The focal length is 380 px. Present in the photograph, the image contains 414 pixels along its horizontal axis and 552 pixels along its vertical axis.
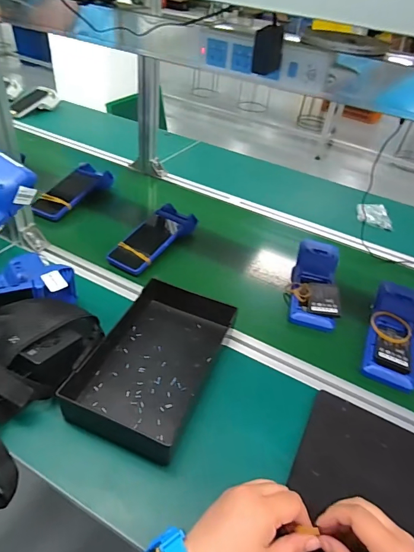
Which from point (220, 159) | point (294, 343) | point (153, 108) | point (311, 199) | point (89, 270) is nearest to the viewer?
point (294, 343)

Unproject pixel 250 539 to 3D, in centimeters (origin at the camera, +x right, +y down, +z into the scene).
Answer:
(4.0, 24.4, 35.3)

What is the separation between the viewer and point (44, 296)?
0.60m

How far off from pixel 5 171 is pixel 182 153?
84.8cm

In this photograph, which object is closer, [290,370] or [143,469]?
[143,469]

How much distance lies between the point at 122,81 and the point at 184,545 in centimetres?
221.3

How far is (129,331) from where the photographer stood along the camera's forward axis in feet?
2.02

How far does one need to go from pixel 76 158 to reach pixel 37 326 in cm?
76.5

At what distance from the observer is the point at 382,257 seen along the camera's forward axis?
35.46 inches

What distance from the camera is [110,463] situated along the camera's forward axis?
46.4 centimetres

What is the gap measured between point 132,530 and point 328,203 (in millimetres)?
956

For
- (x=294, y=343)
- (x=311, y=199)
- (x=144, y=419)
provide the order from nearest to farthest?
(x=144, y=419), (x=294, y=343), (x=311, y=199)

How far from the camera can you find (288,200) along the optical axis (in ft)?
3.87

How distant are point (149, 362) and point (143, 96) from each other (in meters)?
0.71

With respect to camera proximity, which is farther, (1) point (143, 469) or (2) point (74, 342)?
(2) point (74, 342)

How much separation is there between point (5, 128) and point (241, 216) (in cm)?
65.7

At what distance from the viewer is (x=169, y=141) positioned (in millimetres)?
1336

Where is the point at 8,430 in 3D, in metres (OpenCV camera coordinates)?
(-0.251, 0.195, 0.480)

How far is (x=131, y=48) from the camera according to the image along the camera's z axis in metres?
0.82

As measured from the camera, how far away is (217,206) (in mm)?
1161

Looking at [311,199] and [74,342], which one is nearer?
[74,342]

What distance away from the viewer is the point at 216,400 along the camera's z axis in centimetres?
53.9

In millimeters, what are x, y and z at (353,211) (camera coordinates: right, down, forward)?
(408, -179, 1054)
